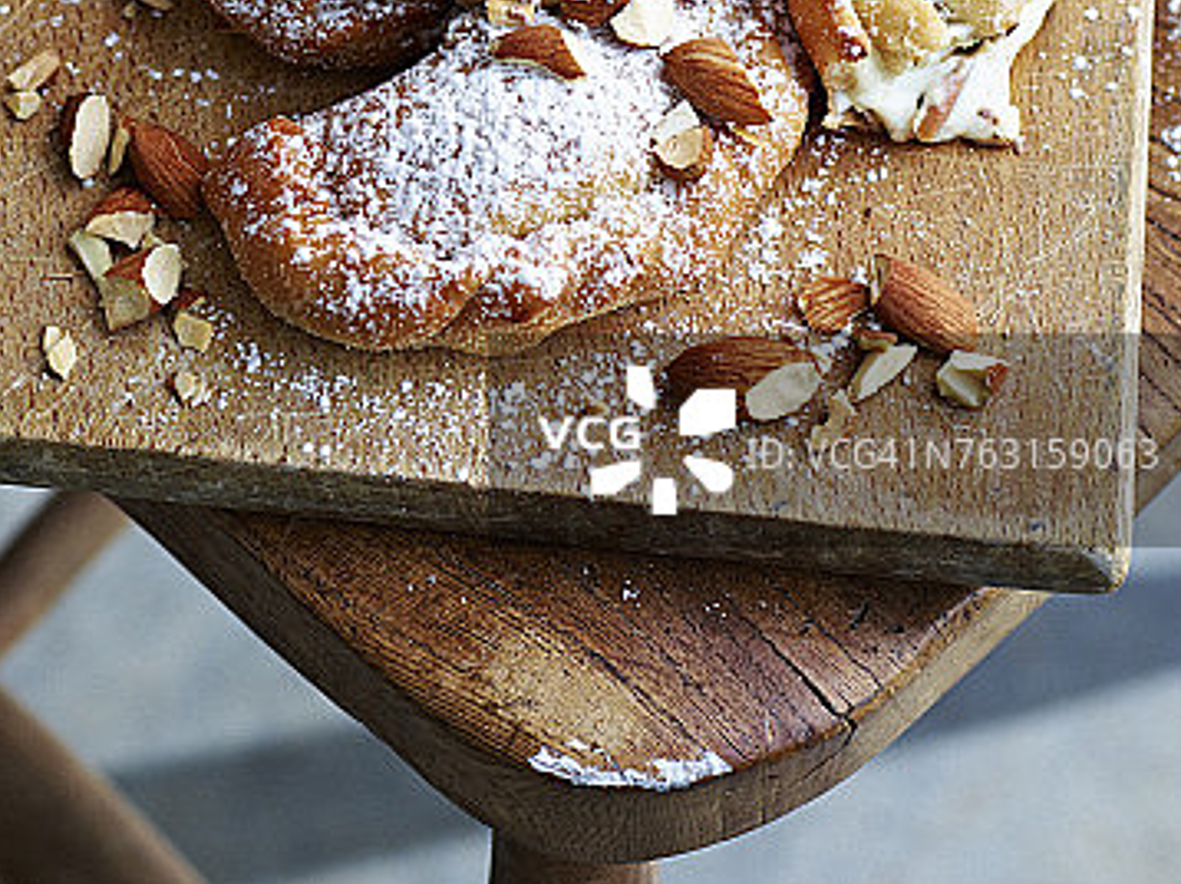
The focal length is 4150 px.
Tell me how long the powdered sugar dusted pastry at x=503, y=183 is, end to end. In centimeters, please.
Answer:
About 10.4 centimeters
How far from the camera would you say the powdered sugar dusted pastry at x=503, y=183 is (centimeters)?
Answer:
About 73.8 centimeters
